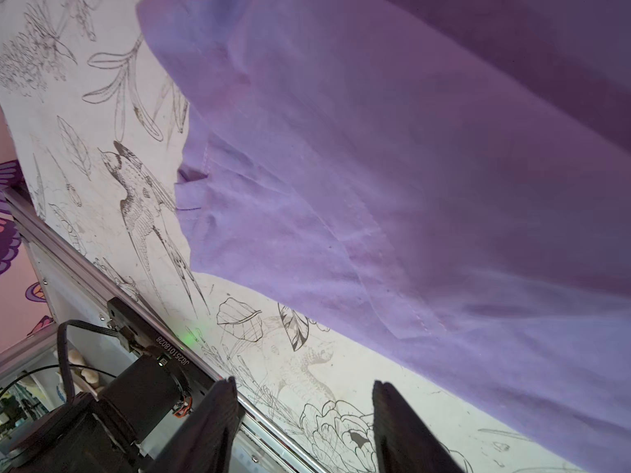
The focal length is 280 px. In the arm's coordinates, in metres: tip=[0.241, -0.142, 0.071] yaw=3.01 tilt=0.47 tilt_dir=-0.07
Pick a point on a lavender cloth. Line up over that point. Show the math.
Lavender cloth: pixel (444, 202)
Where the gripper would land: (360, 287)
Error right in the picture ≈ 0.030 m
Error up in the picture ≈ 0.050 m
Picture right, in the arm's axes = (cos(yaw), sin(yaw)) = (cos(3.01), sin(3.01)) = (-0.991, 0.131)
Picture up, in the arm's axes = (-sin(yaw), cos(yaw)) = (-0.131, -0.991)
Move = error right × picture right + error up × picture up = 0.030 × (-0.991, 0.131) + 0.050 × (-0.131, -0.991) = (-0.036, -0.046) m
New position = tip + move = (0.241, -0.142) + (-0.036, -0.046) = (0.205, -0.188) m
Distance to move = √((-0.036)² + (-0.046)²) = 0.058 m
Lined up before the move (within 0.02 m)? 0.058 ≥ 0.02, so no
